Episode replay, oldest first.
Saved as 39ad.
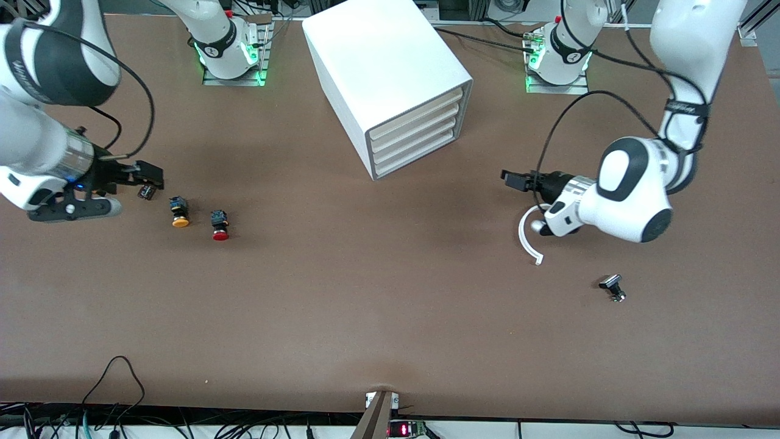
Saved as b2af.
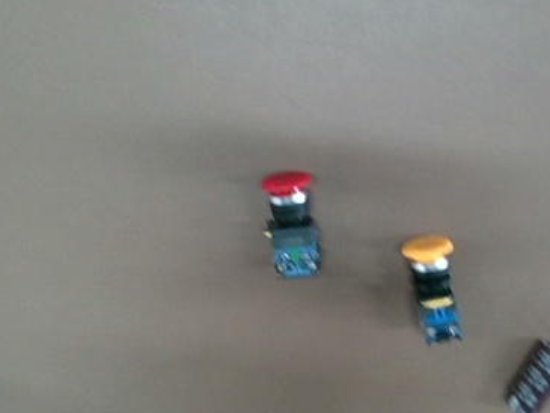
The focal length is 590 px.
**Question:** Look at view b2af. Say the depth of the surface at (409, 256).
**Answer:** Close to 43.9 cm.

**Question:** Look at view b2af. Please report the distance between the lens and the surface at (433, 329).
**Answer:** Roughly 44.1 cm from the viewpoint.

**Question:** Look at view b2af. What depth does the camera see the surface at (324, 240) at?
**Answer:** Looks like 46.5 cm.

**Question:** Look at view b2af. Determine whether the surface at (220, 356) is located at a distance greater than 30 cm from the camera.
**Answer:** Yes

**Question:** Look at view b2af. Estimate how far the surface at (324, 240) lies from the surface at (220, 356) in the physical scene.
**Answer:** 13.7 cm or so.

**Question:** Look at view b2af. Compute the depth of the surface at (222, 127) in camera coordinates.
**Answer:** Somewhere near 45.1 cm.

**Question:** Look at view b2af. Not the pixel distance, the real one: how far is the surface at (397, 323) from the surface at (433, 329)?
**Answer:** 4.1 cm or so.

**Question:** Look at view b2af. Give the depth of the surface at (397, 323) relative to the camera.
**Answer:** I'd say 47.6 cm.

